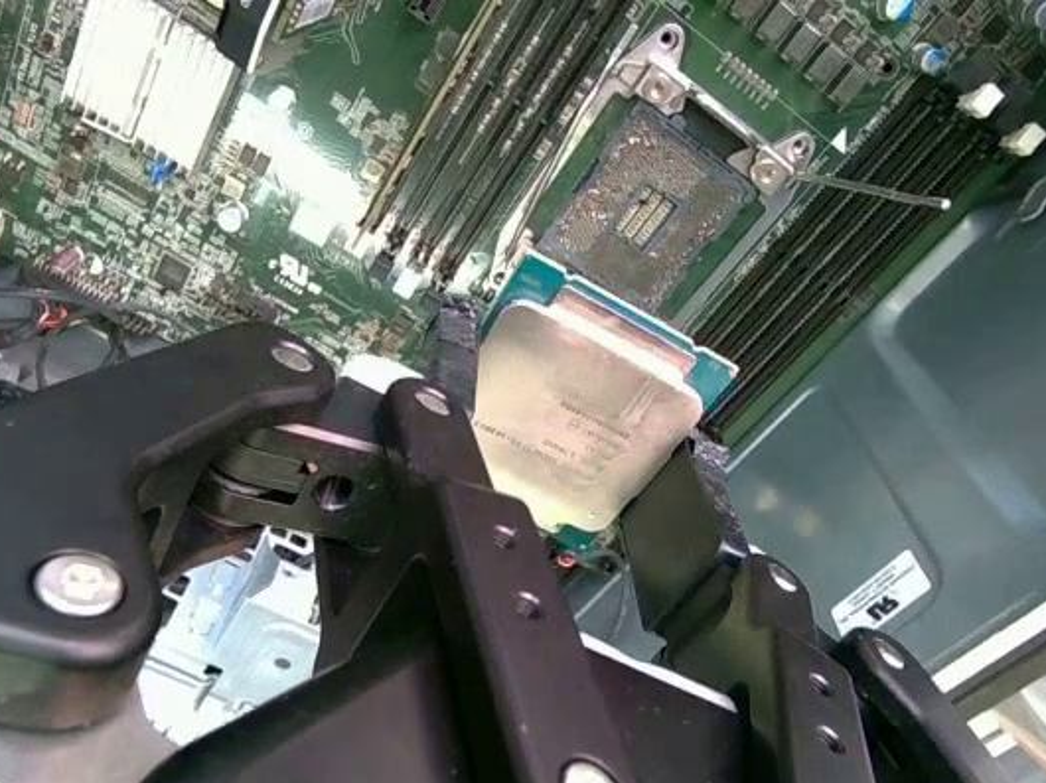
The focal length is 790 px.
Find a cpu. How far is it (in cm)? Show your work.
Pixel: (573, 405)
Opposite edges: (483, 321), (661, 465)
Apparent size = sqrt((661 - 483)**2 + (465 - 321)**2) = 229 px
Actual size ~ 4.5 cm
Depth = focal length * actual size / apparent size = 790 * 4.5 / 229 = 15.5 cm
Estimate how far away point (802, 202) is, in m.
0.266
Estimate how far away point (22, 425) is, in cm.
7.1
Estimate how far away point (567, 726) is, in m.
0.066
